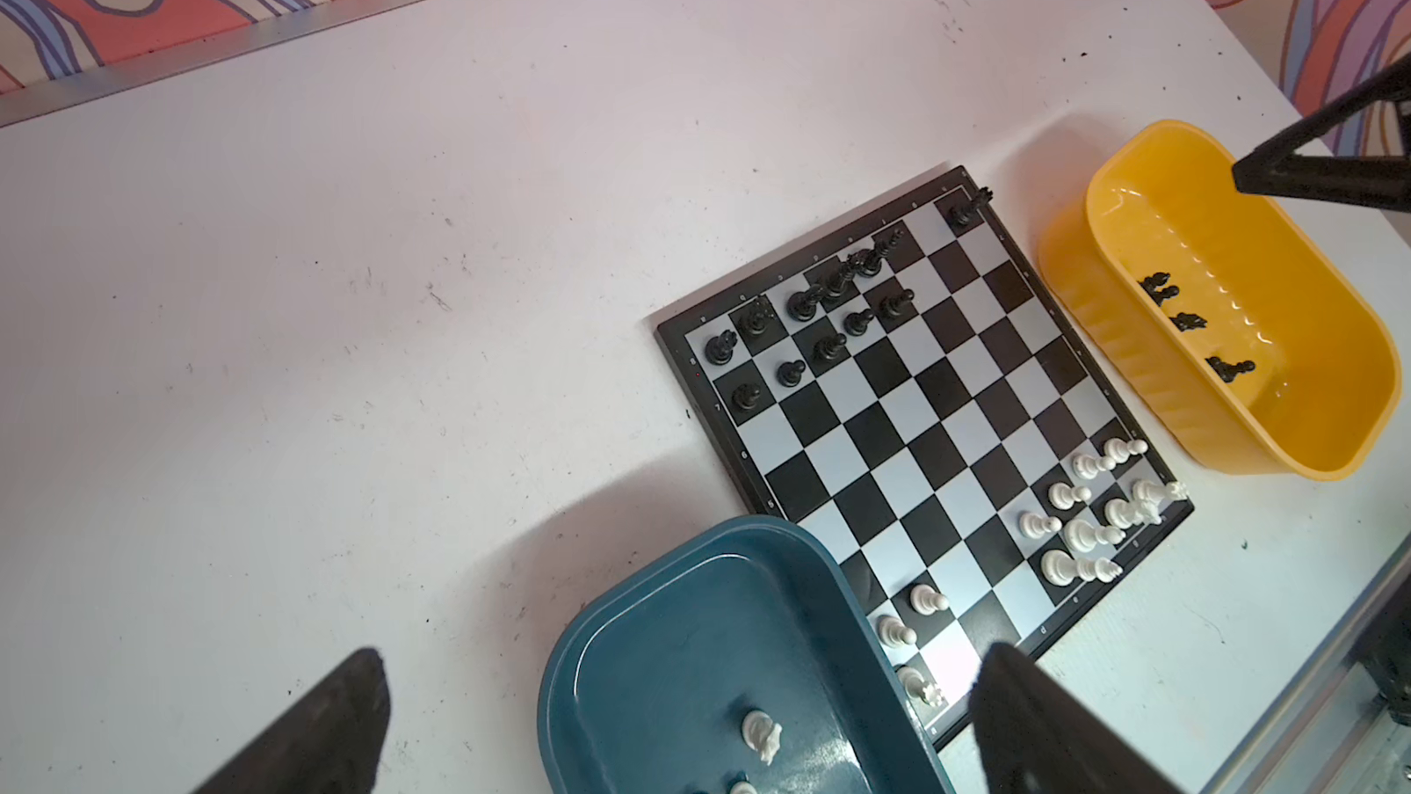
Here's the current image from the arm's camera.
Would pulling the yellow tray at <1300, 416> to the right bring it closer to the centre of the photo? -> no
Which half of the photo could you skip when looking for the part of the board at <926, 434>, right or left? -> left
